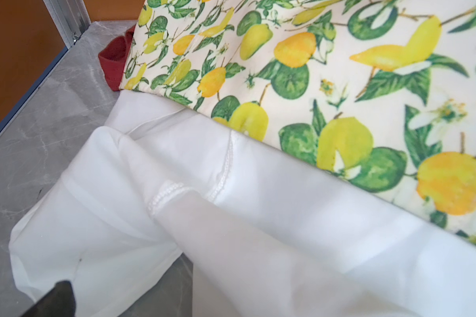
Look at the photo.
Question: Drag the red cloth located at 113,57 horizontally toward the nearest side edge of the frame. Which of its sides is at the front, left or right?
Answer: left

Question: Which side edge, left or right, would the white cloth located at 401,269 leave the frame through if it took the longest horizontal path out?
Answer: left

